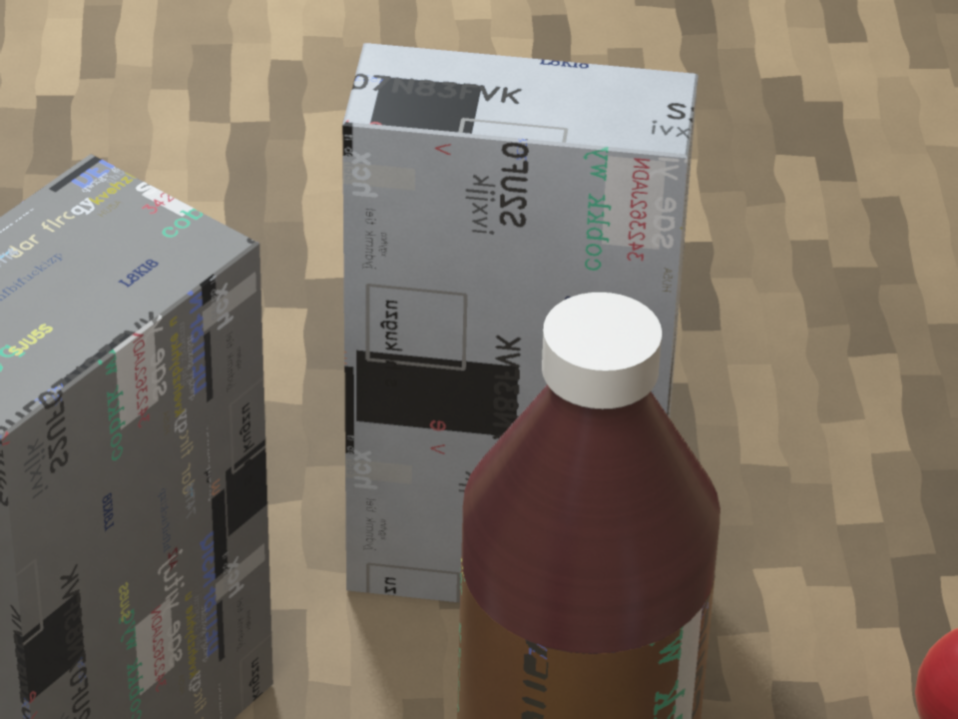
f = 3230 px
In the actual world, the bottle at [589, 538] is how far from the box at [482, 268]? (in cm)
It comes to 13.1 cm.
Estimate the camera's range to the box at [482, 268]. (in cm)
The box at [482, 268] sits about 93.7 cm away.
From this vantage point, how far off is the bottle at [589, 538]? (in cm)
Around 83.2 cm.
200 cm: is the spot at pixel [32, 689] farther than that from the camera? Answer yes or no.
No.
